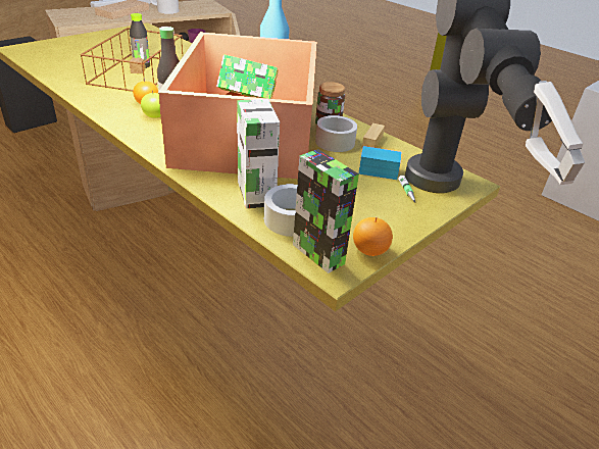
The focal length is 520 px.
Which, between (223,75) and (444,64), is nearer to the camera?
(444,64)

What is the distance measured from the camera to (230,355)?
174.6 centimetres

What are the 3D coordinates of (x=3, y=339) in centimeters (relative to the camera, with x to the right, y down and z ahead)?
(-99.7, 38.7, 173.9)

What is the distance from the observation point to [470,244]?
233.5 centimetres

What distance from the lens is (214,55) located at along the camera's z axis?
4.400ft

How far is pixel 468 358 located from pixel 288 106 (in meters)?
1.228

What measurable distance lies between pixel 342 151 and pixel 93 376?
3.587 feet

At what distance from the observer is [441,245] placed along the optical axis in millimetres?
2315

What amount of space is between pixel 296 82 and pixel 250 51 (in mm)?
143

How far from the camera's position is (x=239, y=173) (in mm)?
1040

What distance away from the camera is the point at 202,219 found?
7.710ft

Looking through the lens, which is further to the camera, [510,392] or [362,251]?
[510,392]

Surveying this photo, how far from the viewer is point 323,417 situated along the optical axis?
1.581m

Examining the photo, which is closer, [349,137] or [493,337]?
[349,137]

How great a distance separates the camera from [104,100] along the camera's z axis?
1350mm

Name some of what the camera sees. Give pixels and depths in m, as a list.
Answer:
- bottle [139,39]: 1.495 m
- block [380,162]: 1.106 m
- box [323,209]: 0.809 m

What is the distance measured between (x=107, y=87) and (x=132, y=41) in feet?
0.613

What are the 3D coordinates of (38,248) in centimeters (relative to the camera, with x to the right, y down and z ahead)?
(-107.4, 9.9, 211.9)
